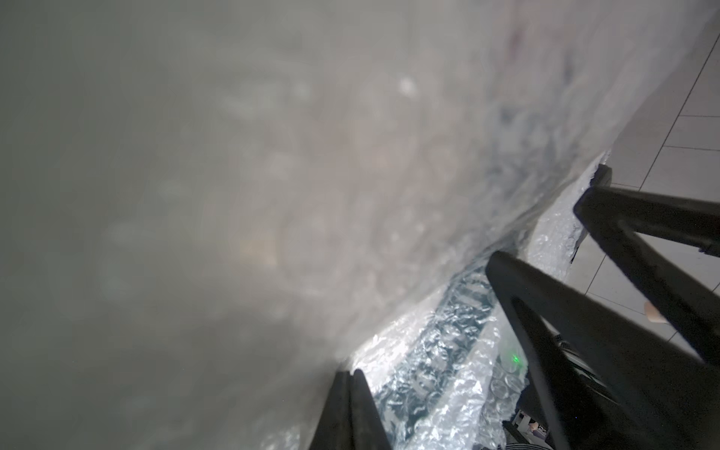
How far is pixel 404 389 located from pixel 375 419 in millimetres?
74

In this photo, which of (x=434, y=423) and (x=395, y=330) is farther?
(x=434, y=423)

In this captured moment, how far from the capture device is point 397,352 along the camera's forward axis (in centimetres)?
12.0

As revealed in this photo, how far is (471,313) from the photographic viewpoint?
0.150m

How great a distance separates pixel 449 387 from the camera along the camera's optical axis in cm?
15.0

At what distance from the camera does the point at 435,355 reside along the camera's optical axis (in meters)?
0.143

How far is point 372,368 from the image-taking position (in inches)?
4.38

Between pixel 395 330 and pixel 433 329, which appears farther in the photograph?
pixel 433 329

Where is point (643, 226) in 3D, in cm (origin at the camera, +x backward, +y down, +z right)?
(-11.4, 0.0, 13.1)

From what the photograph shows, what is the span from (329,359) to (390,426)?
0.065m

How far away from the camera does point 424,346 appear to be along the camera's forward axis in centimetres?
13.6

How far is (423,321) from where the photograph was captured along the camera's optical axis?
0.126 meters

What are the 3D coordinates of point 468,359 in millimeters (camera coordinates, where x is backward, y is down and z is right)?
(-155, 76, 70)

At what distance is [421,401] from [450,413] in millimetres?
34

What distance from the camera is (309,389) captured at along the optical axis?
0.296 ft

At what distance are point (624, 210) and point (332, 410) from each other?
0.152 metres

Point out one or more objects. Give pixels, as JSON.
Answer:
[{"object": "bubble wrap", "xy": [234, 187]}]
